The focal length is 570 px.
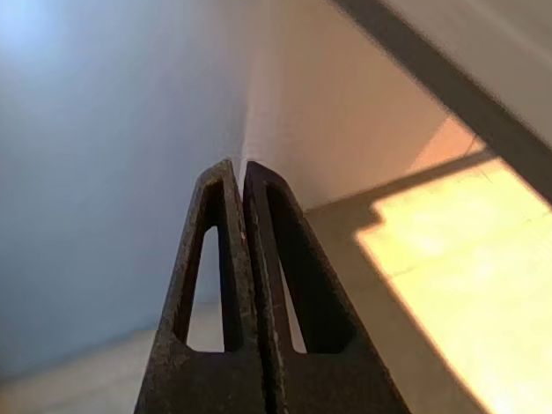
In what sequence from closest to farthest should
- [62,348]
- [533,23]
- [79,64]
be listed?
[533,23]
[79,64]
[62,348]

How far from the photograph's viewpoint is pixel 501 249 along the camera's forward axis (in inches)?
51.40

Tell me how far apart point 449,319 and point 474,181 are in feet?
1.225

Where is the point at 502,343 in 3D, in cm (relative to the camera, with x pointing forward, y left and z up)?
(117.4, -43.0, -26.3)

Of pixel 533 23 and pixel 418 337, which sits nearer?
pixel 533 23

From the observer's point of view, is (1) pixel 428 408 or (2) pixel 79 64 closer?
(2) pixel 79 64

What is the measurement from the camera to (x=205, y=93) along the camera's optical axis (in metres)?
0.670

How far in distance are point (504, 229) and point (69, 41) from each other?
3.583 feet

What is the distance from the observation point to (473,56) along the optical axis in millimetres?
318

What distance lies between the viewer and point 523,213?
1.374 metres

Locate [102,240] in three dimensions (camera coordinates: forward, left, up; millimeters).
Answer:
(774, 246, -46)

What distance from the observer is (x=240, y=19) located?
2.029 ft

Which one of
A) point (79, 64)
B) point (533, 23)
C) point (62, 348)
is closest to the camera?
point (533, 23)

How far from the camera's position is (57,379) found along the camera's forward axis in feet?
3.206

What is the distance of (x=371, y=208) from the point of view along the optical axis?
4.316 ft

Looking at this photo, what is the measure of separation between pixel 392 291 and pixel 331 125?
410 mm

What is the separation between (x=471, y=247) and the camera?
129.7cm

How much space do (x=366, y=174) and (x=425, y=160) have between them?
0.534ft

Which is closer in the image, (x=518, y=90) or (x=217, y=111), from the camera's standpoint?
(x=518, y=90)

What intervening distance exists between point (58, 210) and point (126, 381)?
442mm

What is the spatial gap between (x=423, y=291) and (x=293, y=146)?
1.503 feet

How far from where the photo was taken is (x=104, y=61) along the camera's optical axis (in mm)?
561

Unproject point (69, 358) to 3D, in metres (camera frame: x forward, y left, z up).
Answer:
(0.983, 0.374, -0.273)
